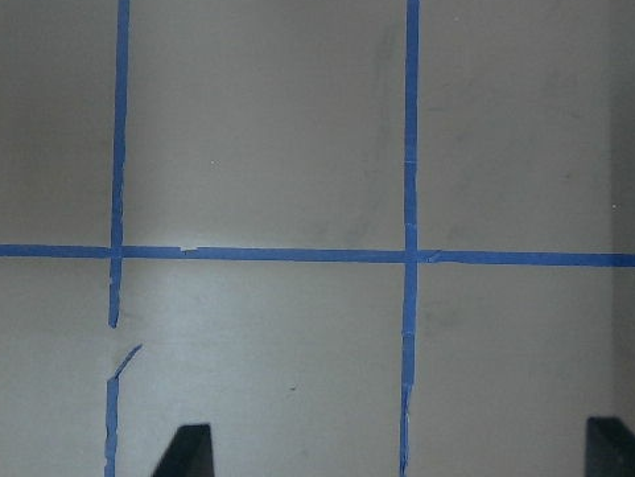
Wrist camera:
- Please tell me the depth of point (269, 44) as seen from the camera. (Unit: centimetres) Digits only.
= 50.6
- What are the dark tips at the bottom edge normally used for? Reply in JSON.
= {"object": "gripper fingers", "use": "grasping and holding objects"}
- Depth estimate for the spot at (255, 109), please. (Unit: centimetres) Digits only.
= 51.0
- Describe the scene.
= A flat, grayish-beige surface is divided by blue lines that cross to form a rough grid. The left vertical line is broken, with a bent piece below the gap. Two dark gripper tips show at the bottom edge, and no loose objects are lying on the surface.
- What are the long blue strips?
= They look like strips of blue tape stuck to the flat surface.
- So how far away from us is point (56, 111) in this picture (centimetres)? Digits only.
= 53.3
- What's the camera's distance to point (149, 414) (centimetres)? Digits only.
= 53.2
